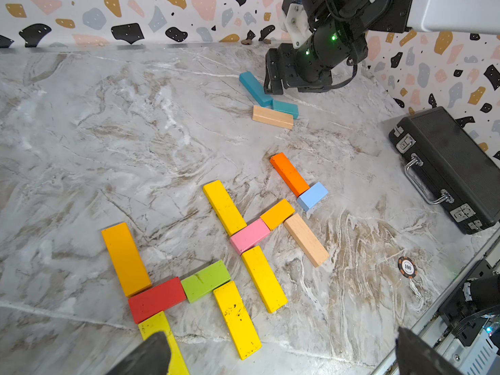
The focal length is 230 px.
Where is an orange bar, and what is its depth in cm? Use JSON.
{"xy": [125, 257], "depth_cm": 29.5}
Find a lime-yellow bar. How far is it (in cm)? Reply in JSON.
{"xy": [178, 371], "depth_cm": 26.2}
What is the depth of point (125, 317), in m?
0.28
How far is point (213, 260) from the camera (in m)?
0.34
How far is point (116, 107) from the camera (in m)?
0.40
